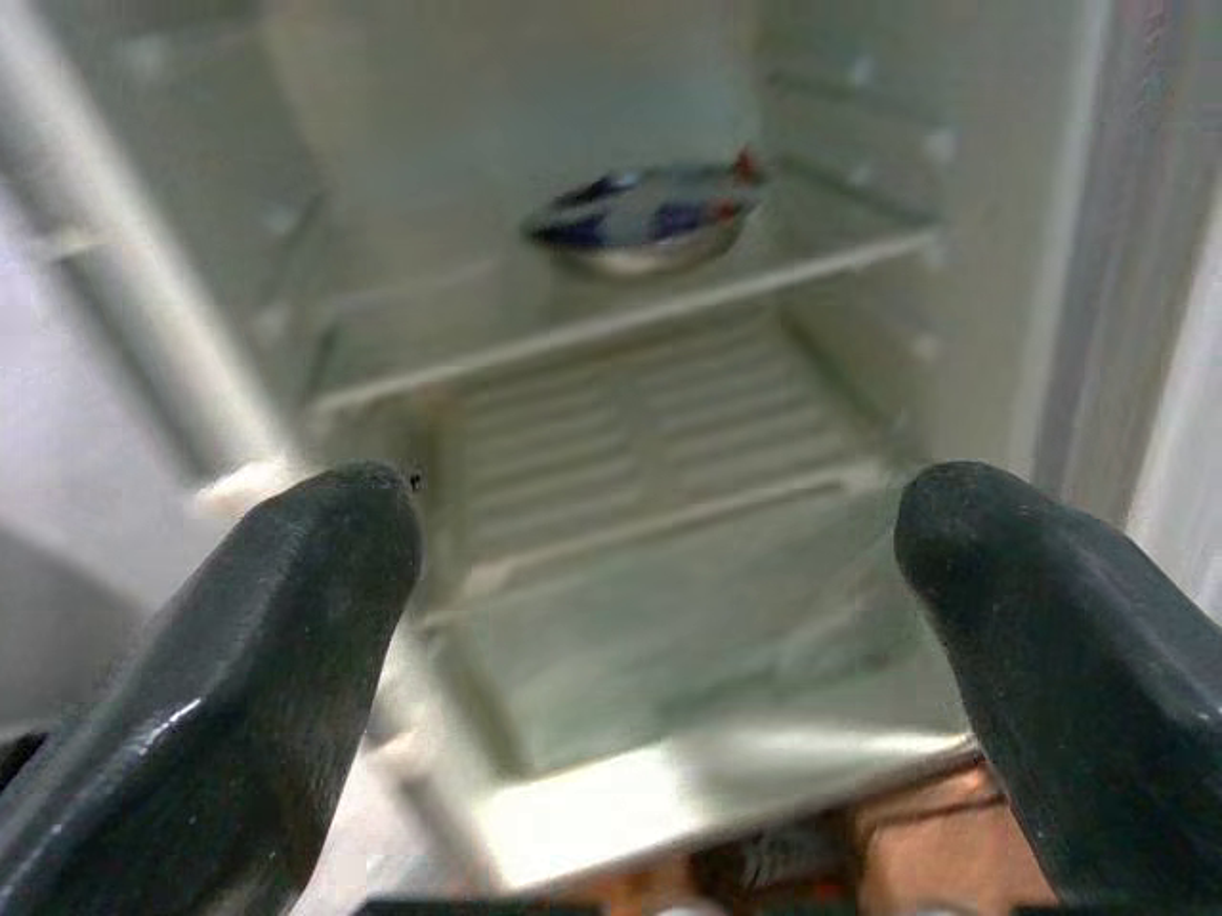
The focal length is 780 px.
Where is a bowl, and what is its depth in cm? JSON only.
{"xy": [642, 212], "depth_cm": 49.1}
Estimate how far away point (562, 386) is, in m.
0.687
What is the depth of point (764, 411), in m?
0.603
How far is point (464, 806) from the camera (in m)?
0.540
